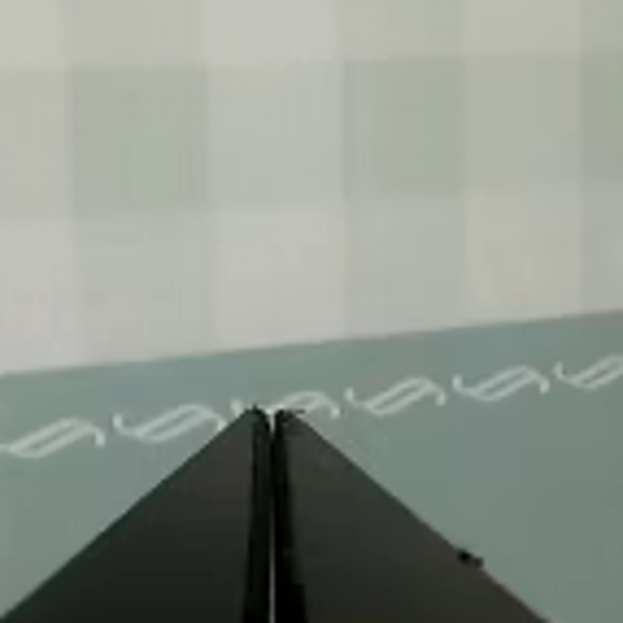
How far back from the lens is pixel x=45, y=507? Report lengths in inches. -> 11.6 inches
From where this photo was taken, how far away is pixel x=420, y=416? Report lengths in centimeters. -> 32.2 centimeters
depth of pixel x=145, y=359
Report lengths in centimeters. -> 29.7 centimeters
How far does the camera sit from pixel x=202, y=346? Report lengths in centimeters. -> 30.1 centimeters
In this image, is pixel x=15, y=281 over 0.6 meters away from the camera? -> no
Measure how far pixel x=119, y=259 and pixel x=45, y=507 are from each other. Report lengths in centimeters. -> 7.3 centimeters
